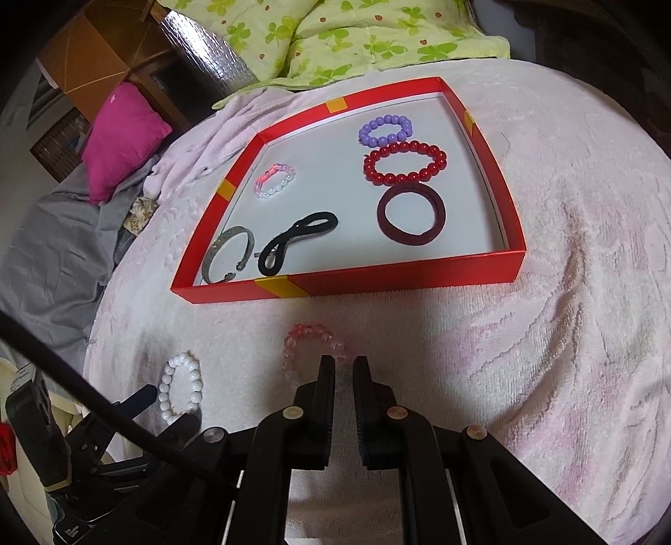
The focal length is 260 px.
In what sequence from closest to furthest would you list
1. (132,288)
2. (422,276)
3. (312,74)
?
(422,276) → (132,288) → (312,74)

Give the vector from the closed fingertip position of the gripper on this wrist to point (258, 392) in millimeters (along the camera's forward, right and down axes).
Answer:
(24, -54, 26)

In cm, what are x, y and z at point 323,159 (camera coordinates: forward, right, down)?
(23.6, -1.7, -13.8)

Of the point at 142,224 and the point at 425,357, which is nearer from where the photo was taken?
the point at 425,357

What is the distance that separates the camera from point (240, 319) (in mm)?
188

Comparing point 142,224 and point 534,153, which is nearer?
point 534,153

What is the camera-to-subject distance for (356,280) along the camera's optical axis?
0.451ft

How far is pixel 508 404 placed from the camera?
9.4 cm

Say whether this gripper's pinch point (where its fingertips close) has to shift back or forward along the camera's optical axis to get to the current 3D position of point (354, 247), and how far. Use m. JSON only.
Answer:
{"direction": "forward", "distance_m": 0.039}

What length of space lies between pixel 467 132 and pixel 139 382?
16.48 inches

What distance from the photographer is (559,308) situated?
0.330 feet

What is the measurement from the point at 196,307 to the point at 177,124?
86.0 cm

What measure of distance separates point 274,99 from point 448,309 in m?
0.588

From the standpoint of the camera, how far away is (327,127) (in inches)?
10.74

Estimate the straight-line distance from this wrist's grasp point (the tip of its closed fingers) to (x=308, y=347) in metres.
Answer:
0.029

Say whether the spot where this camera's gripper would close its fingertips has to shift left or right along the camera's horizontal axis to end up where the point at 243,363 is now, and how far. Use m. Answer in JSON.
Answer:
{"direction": "left", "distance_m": 0.069}

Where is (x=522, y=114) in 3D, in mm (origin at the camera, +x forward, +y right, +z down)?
(177, 202, -201)

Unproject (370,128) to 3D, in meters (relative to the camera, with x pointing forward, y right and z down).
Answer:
(0.224, 0.031, -0.172)

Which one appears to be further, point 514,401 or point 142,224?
point 142,224

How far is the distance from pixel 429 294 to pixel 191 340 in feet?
0.662

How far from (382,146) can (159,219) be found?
0.488m

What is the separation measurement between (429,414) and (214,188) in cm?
41.2

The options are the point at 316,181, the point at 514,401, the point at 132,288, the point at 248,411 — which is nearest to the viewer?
the point at 514,401

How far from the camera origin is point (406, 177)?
0.567 ft

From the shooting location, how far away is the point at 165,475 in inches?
1.78

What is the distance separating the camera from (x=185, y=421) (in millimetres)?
151

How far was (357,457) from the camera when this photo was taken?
0.113 m
